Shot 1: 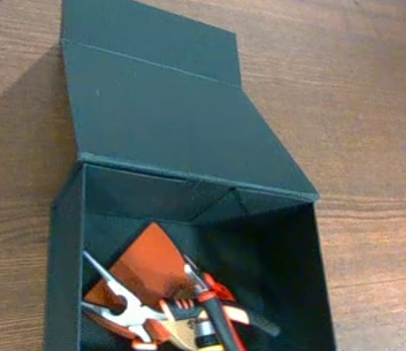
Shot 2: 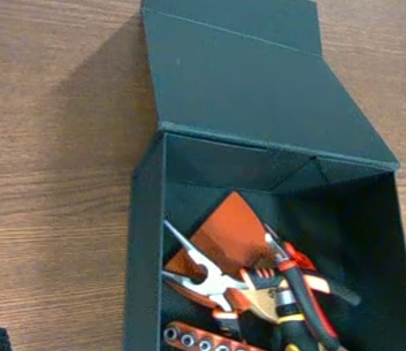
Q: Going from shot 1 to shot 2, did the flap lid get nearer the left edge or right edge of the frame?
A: Right edge.
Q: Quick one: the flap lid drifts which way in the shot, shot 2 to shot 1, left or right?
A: Left.
